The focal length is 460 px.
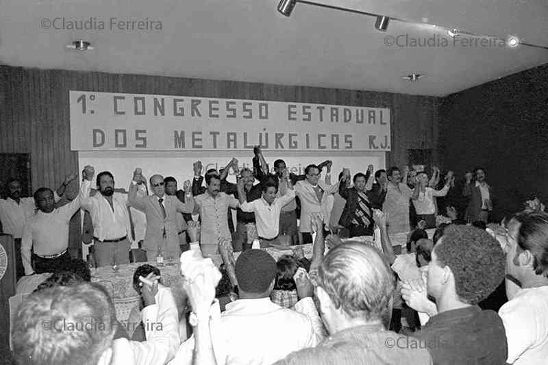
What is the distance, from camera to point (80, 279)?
173cm

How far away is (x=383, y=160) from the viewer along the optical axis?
8.46m

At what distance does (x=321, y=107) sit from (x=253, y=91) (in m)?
1.27

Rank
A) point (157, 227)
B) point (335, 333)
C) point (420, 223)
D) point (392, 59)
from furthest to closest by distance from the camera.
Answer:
point (392, 59) → point (157, 227) → point (420, 223) → point (335, 333)

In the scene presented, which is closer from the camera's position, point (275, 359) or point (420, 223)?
point (275, 359)

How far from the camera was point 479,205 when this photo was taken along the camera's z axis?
7.15 meters

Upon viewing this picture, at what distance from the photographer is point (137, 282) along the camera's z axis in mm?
2305

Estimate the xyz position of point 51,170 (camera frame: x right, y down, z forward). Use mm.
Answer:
(-2868, -150, 5898)

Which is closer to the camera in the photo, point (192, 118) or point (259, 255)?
point (259, 255)

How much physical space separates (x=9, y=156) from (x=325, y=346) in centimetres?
592

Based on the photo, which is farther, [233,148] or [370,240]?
[233,148]

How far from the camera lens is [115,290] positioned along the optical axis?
3078 mm

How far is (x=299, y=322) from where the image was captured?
1.56 meters

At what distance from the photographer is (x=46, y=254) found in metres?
4.54

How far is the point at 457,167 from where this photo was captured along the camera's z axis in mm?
8648

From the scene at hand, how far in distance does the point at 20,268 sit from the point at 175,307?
478cm

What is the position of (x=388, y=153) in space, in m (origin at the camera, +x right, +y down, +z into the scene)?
(2.11, -0.54, 8.47)

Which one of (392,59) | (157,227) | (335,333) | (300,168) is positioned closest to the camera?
(335,333)

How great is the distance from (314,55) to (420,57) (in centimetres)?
147

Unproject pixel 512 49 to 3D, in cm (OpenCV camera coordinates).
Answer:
(315, -176, 607)

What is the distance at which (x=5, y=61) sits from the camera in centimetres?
552

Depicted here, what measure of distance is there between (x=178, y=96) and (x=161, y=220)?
7.69 ft

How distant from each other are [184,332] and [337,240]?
1.63 metres
